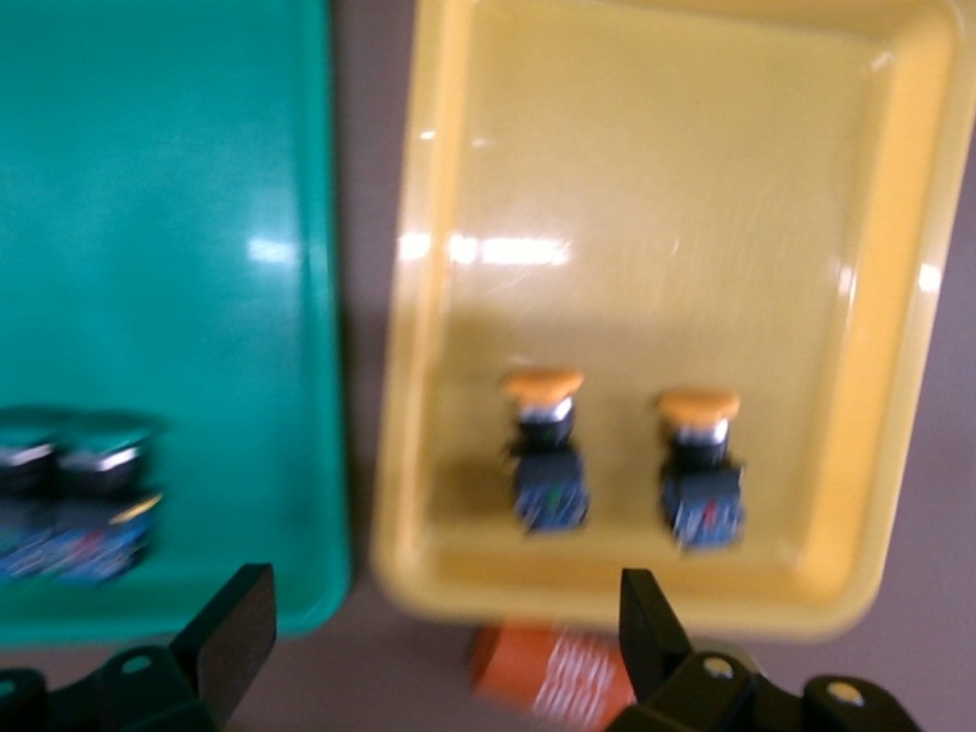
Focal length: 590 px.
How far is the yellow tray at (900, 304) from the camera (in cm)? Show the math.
Actual span ≈ 27.1 cm
Edges: (396, 284), (931, 328)
Span in pixels = sqrt((931 - 396)^2 + (328 - 284)^2) = 537 px
Depth = focal length * actual span / span in pixels = 590 * 27.1 / 537 = 29.8 cm
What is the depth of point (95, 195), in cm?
28.5
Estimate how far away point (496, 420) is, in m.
0.31
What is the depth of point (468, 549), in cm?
31.6
